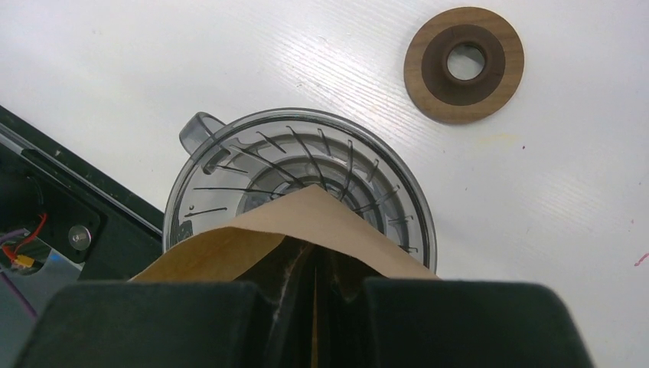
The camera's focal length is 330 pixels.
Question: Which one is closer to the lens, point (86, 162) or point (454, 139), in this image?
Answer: Point (454, 139).

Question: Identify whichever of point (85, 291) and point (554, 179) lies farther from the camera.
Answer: Point (554, 179).

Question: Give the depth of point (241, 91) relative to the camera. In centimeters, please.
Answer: 33.9 cm.

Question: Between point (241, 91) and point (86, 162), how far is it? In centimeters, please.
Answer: 20.7 cm.

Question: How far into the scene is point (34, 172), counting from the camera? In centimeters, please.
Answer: 38.2 cm.

